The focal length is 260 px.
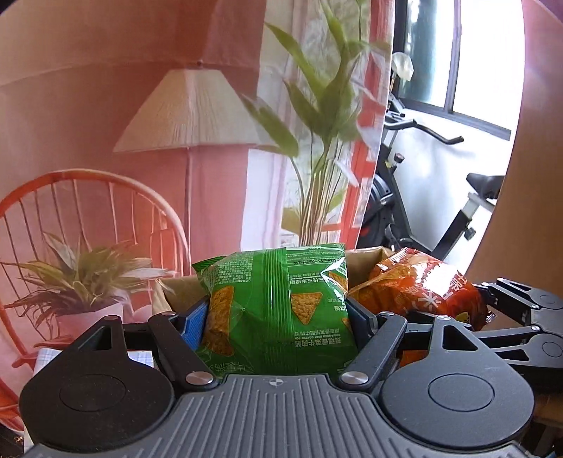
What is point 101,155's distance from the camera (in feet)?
0.96

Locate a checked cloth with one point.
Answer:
[46, 356]

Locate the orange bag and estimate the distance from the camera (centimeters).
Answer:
[415, 285], 16.9 centimeters

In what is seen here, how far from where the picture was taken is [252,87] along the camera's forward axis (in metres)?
0.37

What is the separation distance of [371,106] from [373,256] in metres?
0.41

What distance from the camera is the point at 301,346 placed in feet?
0.36

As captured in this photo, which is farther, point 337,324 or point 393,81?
point 393,81

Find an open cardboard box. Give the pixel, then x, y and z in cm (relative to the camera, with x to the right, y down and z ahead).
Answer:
[179, 292], at (-9.4, 5.3, 24.1)

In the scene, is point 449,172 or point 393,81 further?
point 393,81

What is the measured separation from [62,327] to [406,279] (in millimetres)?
542

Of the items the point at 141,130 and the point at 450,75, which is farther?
the point at 450,75

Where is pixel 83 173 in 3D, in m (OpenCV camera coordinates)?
(-0.267, -0.091, 0.285)

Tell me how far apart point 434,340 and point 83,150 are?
15.83 inches

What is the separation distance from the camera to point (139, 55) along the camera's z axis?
25.2 cm

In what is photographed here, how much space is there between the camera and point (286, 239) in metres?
0.58

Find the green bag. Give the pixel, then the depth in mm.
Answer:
[278,307], 120 mm

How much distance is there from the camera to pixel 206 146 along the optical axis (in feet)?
1.25

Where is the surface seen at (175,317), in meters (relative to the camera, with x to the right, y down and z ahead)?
(-0.042, 0.033, 0.099)

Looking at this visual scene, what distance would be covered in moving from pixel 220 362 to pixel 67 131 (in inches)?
13.60

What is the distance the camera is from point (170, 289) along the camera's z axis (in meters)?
0.24

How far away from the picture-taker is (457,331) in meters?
0.08
